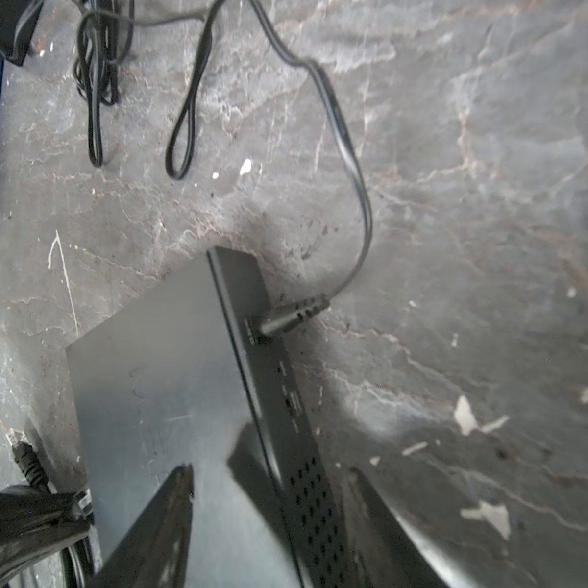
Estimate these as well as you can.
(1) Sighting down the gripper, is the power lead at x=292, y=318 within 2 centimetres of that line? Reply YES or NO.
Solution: NO
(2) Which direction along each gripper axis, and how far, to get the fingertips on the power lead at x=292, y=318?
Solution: 0.9 centimetres to the right, 3.4 centimetres up and 2.8 centimetres forward
